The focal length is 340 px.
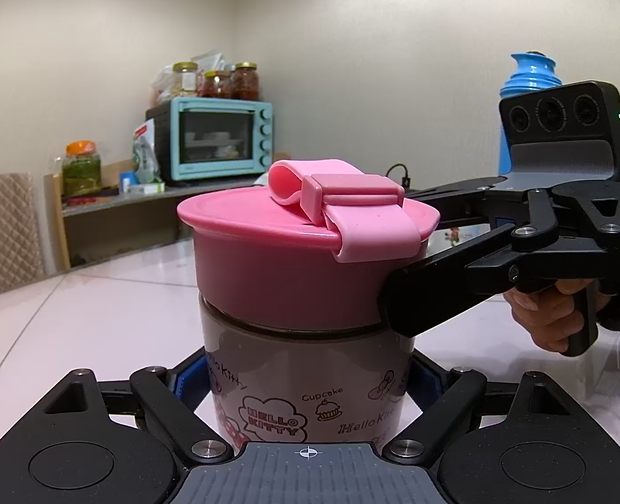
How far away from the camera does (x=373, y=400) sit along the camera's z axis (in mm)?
97

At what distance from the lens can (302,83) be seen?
1.185 meters

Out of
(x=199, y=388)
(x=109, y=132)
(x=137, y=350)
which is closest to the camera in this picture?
(x=199, y=388)

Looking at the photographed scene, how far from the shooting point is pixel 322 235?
7.4cm

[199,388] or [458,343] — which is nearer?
[199,388]

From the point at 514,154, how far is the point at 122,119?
1304 millimetres

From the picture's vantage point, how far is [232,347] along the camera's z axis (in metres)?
0.091

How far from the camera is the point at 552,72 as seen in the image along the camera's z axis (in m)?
0.352

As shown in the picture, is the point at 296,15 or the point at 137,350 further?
the point at 296,15

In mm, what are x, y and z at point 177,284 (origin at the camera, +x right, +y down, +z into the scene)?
(-168, 40, 402)

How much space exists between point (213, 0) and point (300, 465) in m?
1.739

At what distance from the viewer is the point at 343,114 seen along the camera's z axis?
1.120 metres

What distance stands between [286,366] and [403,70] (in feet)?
3.611

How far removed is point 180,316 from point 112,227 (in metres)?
0.981

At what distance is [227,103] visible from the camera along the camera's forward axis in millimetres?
1116

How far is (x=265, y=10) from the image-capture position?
1.199 meters

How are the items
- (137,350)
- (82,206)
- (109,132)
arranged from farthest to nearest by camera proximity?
(109,132) > (82,206) > (137,350)

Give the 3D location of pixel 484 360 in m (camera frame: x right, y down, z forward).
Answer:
(0.150, 0.092, 0.252)

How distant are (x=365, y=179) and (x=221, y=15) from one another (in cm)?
166.7

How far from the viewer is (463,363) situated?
251 millimetres

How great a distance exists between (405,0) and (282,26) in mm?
540

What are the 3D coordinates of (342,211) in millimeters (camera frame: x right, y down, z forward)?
(7, -9, 78)

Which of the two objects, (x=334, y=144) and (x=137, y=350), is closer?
(x=137, y=350)
